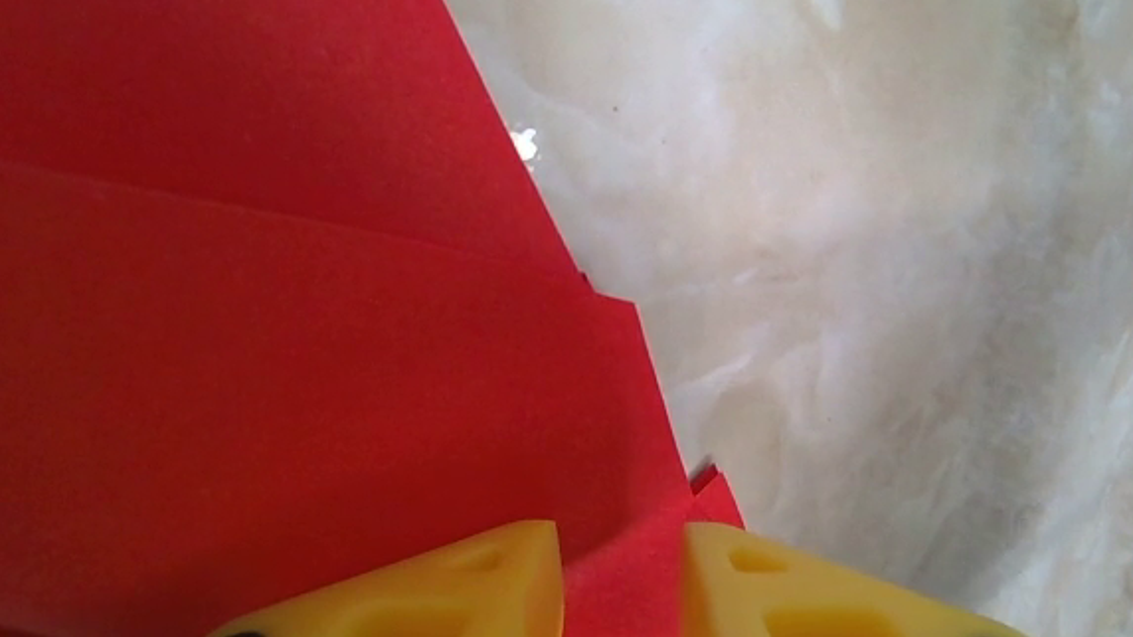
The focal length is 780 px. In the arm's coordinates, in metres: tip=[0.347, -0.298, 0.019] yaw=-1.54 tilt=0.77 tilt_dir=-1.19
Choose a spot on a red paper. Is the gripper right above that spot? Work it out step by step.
Red paper: pixel (254, 408)
Going straight down, the gripper lands at: (594, 540)
Gap right in the image: about -0.038 m
Gap up in the image: about 0.027 m
Image right, in the arm's axes = (cos(yaw), sin(yaw)) = (cos(-1.54), sin(-1.54)) = (0.031, -1.000)
Image up, in the arm's axes = (-sin(yaw), cos(yaw)) = (1.000, 0.031)
Move = gap right * image right + gap up * image up = -0.038 * (0.031, -1.000) + 0.027 * (1.000, 0.031) = (0.026, 0.039) m
Goal = tip + move = (0.347, -0.298) + (0.026, 0.039) = (0.373, -0.259) m
Length of the move = sqrt(0.026^2 + 0.039^2) = 0.047 m
Lined up (within 0.02 m)? 0.047 >= 0.02, so no
